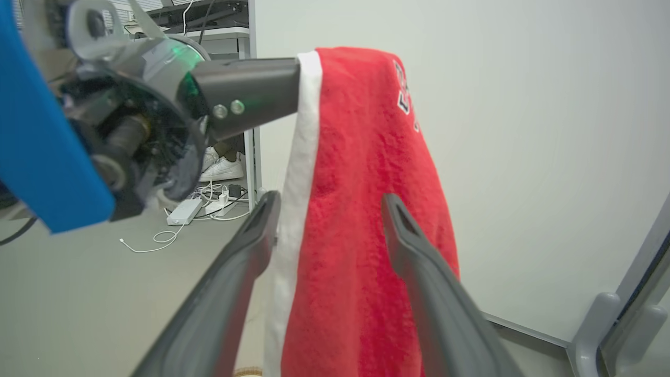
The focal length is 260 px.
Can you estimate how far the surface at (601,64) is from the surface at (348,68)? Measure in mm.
576 millimetres
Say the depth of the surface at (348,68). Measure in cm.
9.9 centimetres
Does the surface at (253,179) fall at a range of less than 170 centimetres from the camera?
yes
